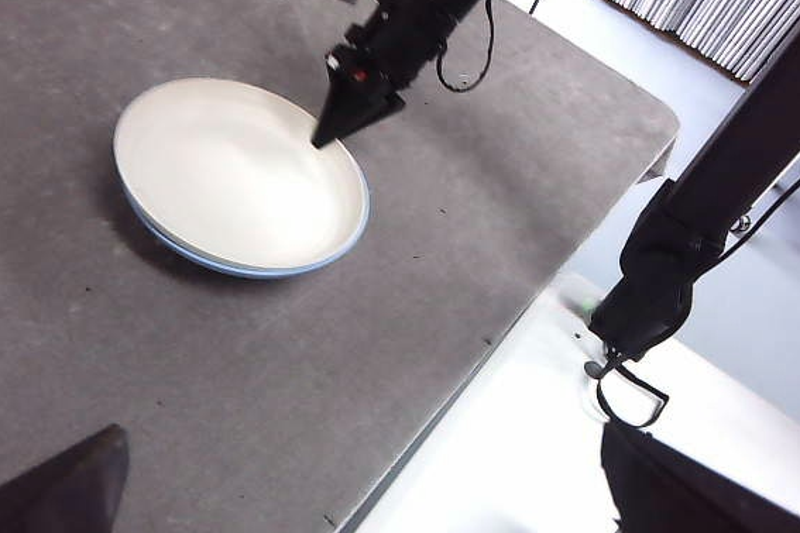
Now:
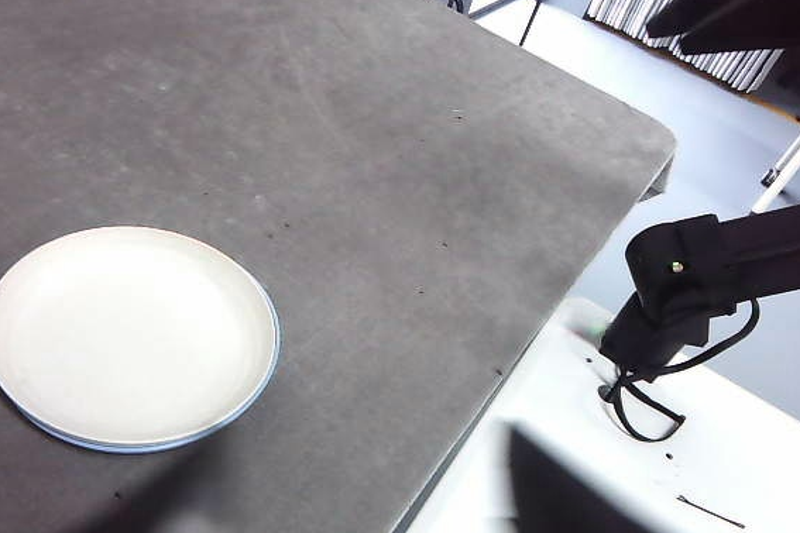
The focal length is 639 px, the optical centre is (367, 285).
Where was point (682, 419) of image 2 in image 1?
[666, 398]
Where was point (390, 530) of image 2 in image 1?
[370, 489]
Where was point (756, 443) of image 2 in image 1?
[735, 427]
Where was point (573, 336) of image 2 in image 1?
[564, 311]
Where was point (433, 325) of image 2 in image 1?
[426, 290]
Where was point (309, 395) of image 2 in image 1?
[298, 352]
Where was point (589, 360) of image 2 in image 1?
[577, 335]
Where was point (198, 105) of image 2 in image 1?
[198, 48]
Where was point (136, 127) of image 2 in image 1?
[133, 67]
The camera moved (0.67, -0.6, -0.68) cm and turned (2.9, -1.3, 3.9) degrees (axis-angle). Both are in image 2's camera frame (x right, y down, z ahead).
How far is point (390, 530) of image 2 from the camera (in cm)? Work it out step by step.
Same point in image 1: (370, 489)
Lens distortion: small
With the camera's turn undone = (370, 489) rotated by (-2.9, 1.3, -3.9) degrees = (400, 524)
Disparity in x = 400 - 390 = 10 px
Pixels from centre = 400 - 367 = 33 px
Depth = (focal length * move right - pixels from centre * move ahead) / disparity = (639 * 0.67 - 33 * (-0.68)) / 10 = (428.13 - (-22.44)) / 10 = 450.57 / 10 = 45.1 cm
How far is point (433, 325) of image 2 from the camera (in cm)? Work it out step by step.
Same point in image 1: (426, 290)
Lens distortion: small
With the camera's turn undone = (426, 290) rotated by (-2.9, 1.3, -3.9) degrees = (442, 318)
Disparity in x = 442 - 433 = 9 px, too small to triangulate
Estimated depth ~ 58.7 cm
